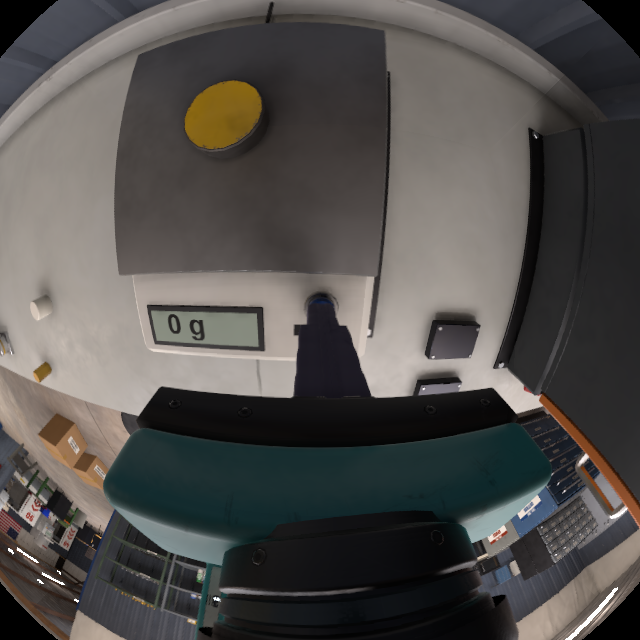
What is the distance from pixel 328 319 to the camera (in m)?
0.170

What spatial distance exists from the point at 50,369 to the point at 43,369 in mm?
22

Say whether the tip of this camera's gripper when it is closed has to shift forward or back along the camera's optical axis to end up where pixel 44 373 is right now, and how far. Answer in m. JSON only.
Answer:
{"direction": "forward", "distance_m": 0.104}

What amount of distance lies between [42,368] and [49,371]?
0.072ft

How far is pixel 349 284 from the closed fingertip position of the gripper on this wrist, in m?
0.043

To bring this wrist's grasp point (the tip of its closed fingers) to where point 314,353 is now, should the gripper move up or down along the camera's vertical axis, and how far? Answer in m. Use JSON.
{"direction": "down", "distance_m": 0.019}

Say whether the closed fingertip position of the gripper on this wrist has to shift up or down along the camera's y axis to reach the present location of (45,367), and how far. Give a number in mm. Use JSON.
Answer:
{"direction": "down", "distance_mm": 114}

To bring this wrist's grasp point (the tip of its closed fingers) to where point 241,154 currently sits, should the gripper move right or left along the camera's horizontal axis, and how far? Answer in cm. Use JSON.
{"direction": "left", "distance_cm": 6.1}

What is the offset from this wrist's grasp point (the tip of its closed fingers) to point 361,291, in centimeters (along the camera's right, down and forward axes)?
(3.8, -2.4, 1.9)

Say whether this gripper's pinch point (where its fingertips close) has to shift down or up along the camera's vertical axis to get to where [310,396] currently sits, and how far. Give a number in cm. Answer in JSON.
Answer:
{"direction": "down", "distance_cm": 3.2}

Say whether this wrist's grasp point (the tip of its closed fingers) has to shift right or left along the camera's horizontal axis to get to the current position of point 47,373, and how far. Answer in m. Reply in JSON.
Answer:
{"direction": "left", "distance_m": 0.642}

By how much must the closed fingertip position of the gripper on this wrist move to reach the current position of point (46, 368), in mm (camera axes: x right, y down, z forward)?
(-643, 117, 113)

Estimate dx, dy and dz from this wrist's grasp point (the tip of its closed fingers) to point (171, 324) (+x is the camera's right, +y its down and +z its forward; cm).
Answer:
(-15.5, 0.7, 2.1)

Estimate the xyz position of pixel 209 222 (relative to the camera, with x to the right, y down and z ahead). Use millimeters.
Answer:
(-90, -79, 179)

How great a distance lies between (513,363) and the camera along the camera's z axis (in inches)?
13.19

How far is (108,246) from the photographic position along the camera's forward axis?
0.855ft

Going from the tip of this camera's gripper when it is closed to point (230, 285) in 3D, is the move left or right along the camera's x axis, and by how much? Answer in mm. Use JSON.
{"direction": "left", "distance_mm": 83}

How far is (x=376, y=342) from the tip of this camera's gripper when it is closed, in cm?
15.0

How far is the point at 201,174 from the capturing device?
16.3cm

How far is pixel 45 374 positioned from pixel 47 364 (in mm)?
26
